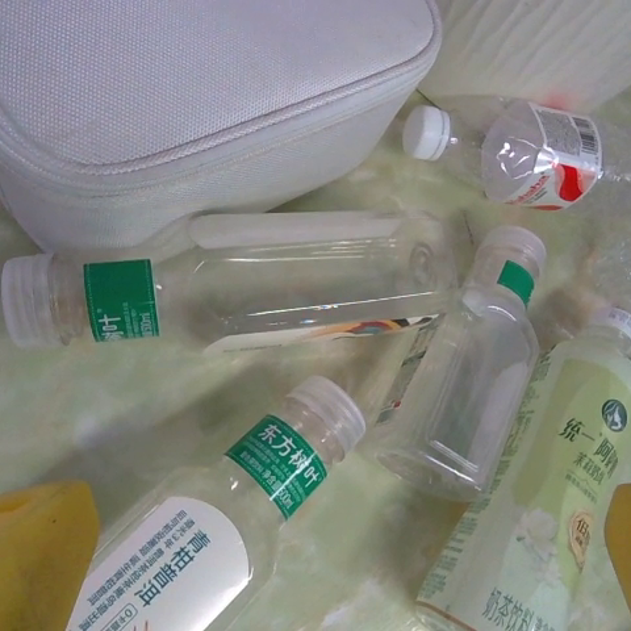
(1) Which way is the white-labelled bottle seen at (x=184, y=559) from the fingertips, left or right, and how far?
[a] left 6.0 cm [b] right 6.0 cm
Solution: a
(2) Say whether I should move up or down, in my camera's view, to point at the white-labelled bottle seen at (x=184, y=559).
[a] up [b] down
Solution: b
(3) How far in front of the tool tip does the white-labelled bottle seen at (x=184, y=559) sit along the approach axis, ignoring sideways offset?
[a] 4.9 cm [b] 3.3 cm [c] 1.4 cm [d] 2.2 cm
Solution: a
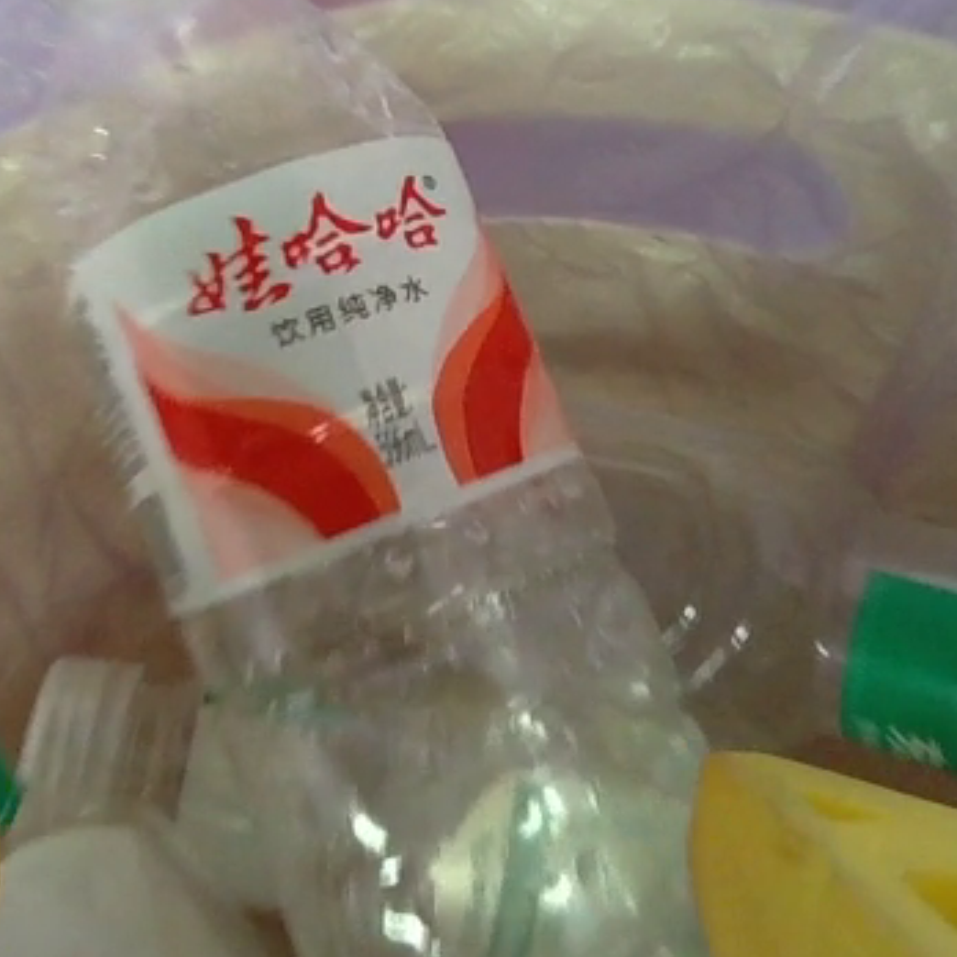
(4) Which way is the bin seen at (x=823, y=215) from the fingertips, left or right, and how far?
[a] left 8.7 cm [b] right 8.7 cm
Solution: b
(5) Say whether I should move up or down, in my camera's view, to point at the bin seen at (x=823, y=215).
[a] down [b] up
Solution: b
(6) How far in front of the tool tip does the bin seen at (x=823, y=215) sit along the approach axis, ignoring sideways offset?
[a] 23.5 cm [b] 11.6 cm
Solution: b
